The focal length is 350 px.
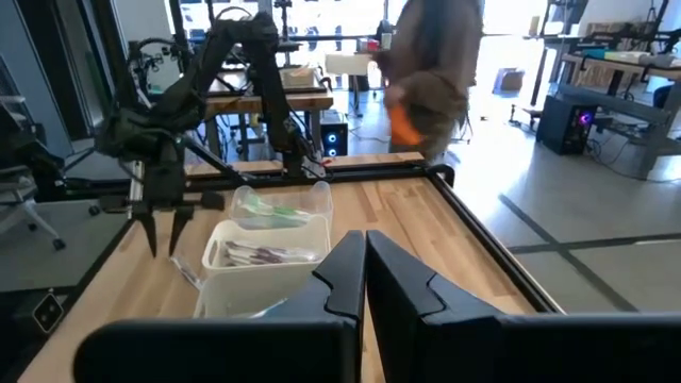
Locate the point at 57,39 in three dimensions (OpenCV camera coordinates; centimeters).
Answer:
(-268.1, -142.0, 328.5)

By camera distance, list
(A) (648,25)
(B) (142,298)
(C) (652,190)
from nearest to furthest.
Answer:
(B) (142,298) < (C) (652,190) < (A) (648,25)

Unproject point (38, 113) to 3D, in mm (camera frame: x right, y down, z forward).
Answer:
(-2610, -655, 2993)

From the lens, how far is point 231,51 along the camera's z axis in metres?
0.647

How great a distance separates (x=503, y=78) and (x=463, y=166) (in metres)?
2.037

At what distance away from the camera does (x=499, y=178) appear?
285.8 cm

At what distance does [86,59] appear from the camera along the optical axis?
3.553 metres

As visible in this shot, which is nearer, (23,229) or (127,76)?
(127,76)

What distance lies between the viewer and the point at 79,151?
137.05 inches

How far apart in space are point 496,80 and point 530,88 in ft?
1.487

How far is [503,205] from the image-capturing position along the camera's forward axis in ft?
8.105

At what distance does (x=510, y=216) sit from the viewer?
2340mm

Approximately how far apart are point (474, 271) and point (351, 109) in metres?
4.101

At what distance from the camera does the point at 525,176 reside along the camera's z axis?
2893mm

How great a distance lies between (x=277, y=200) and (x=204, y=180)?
222 millimetres

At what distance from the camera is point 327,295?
0.066m

